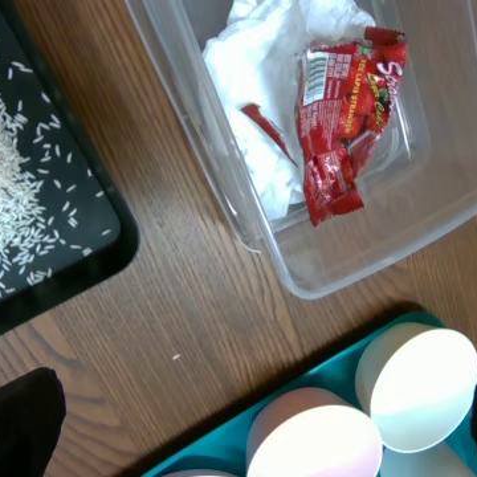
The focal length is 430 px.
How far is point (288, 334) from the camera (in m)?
0.37
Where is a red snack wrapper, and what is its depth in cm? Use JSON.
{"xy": [351, 72], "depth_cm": 27.1}
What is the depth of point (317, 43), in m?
0.26
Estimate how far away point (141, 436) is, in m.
0.35
